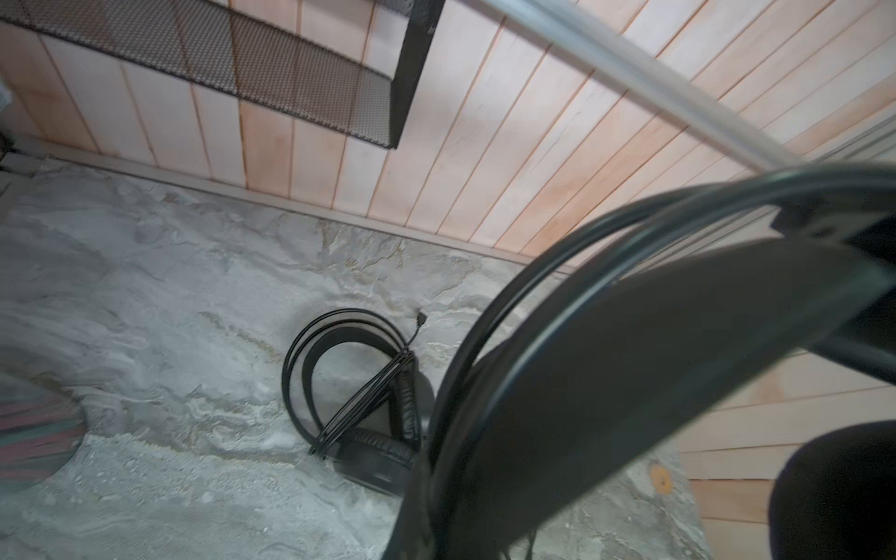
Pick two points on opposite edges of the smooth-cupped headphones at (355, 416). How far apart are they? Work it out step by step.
True size ≈ 23.0 cm
Edges: (351, 480), (363, 309)
Apparent size = √((363 − 351)² + (480 − 309)²) = 171 px
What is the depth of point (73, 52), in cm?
35.6
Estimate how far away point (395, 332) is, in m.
0.509
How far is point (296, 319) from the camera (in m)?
0.456
